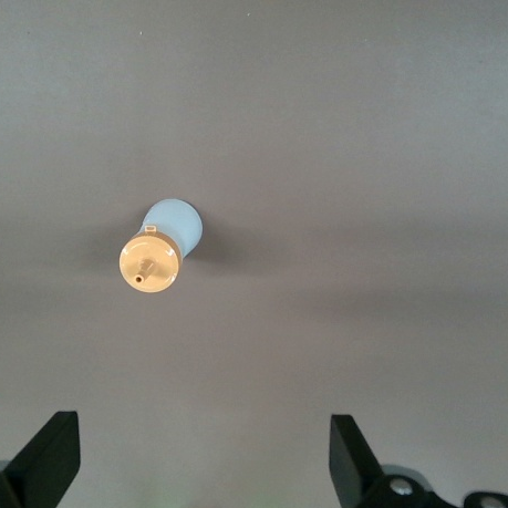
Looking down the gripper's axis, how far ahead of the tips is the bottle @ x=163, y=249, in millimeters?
218
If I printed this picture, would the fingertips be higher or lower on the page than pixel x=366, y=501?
higher
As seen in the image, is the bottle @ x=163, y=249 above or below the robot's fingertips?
above
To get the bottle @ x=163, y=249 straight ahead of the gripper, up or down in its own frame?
up
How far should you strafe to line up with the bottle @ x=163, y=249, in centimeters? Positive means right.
-5.1
